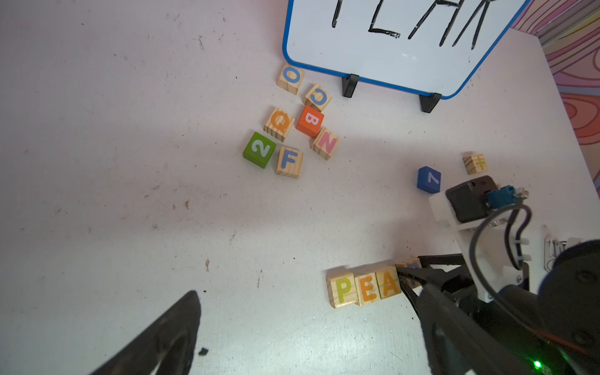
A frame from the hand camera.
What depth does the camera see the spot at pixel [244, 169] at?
0.254 meters
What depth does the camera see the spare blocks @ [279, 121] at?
0.266 meters
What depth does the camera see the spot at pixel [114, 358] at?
0.062 meters
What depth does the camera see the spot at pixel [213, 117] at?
0.258 meters
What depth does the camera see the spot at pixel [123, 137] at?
0.225 meters
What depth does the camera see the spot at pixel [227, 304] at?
0.216 meters
